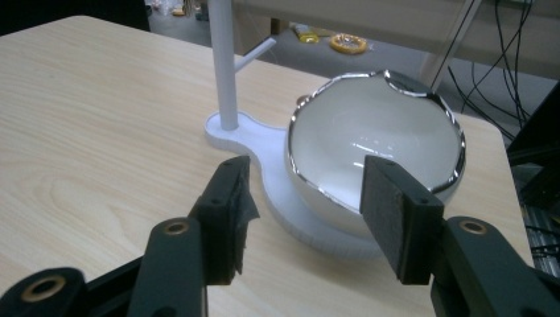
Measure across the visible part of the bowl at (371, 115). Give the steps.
Real size ≈ 12.3 cm
Edges: (293, 185), (449, 110)
Size in the image = √((449 − 293)² + (185 − 110)²) = 173 px
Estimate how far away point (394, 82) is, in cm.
21.9
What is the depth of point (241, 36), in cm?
185.0
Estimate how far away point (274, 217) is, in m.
0.260
